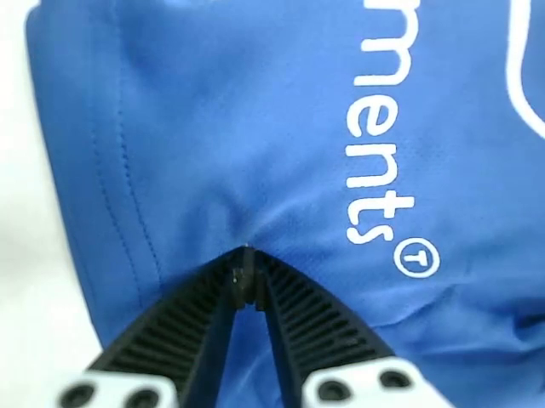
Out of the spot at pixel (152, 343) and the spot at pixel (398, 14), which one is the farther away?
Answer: spot at pixel (398, 14)
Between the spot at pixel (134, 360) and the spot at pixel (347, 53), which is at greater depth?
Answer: spot at pixel (347, 53)
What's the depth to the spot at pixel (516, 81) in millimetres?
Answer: 120
